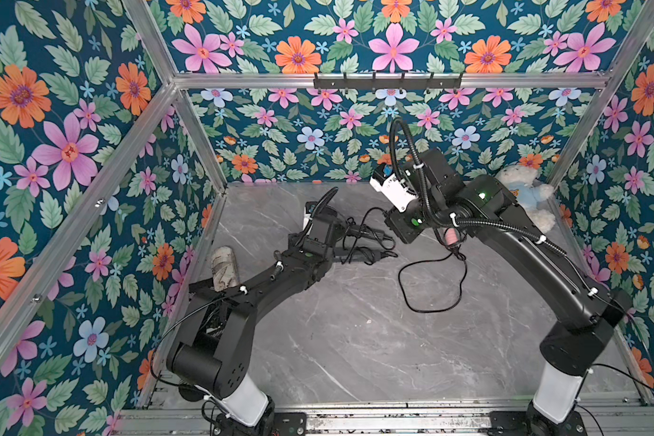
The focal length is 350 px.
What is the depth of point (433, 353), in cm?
86.3
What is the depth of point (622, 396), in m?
0.817
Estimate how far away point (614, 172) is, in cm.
96.2
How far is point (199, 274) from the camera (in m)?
1.025
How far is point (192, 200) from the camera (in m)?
1.096
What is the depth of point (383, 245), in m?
1.049
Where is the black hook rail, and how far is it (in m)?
(345, 83), 0.934 m
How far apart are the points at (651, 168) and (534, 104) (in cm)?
34.5
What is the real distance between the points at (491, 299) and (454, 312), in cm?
11.4
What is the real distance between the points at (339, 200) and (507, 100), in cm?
60.7
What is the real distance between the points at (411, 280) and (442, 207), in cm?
50.7
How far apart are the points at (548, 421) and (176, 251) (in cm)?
101.2
